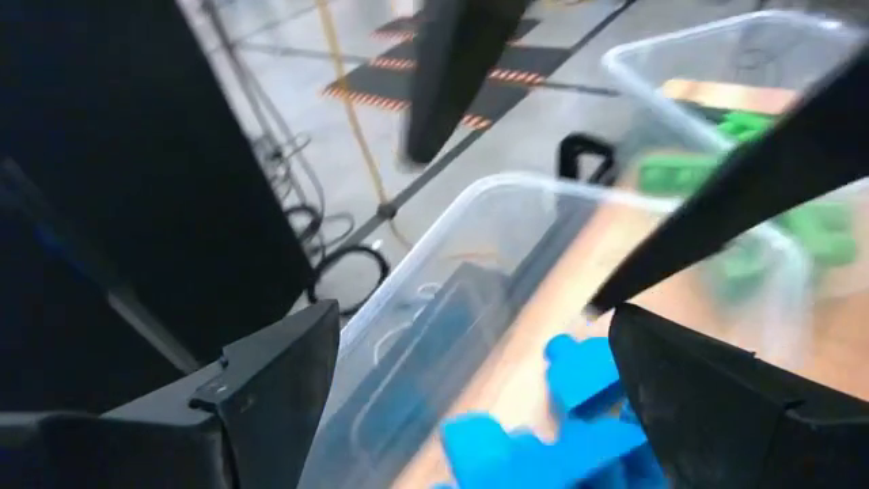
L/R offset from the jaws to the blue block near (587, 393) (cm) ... right by 8
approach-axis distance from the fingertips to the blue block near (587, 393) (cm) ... 13
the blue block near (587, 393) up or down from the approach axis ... down
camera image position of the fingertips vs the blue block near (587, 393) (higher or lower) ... higher
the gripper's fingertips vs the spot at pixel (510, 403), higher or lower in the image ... higher
